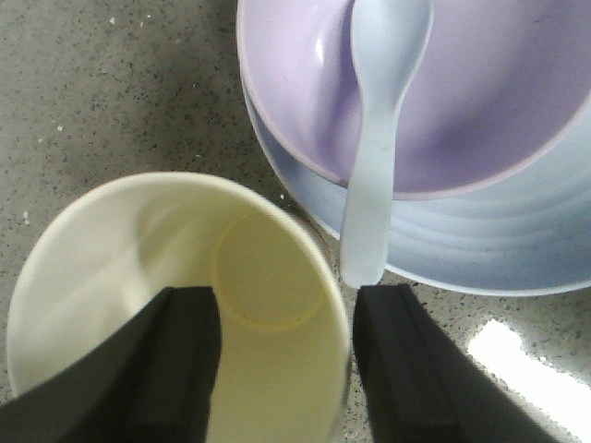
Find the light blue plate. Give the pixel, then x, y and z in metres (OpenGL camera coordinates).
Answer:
[481,240], at (0.092, -0.018, -0.215)

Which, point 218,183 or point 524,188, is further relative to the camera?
point 524,188

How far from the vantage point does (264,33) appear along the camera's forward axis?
205 millimetres

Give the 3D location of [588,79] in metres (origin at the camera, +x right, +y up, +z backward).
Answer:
(0.103, 0.042, -0.156)

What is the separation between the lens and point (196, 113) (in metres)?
0.255

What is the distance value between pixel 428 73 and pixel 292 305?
0.128m

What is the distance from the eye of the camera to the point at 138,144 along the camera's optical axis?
0.263m

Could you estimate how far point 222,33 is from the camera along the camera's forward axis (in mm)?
252

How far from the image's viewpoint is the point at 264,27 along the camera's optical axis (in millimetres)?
205

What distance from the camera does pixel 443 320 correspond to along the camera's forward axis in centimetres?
23.0

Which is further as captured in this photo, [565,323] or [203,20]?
[203,20]

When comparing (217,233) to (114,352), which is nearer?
(114,352)

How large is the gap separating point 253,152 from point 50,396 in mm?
189

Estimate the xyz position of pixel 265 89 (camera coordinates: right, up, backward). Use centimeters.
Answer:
(-0.8, 4.9, -19.8)

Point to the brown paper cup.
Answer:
(121,267)

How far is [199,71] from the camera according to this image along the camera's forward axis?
0.255 metres

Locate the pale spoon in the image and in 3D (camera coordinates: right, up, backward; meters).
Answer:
[379, 120], at (0.037, 0.032, -0.178)

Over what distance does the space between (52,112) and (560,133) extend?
262mm

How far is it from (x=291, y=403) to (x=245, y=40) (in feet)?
0.464

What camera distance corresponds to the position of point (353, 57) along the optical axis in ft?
0.663

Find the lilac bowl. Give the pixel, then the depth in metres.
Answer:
(481, 92), 0.202 metres
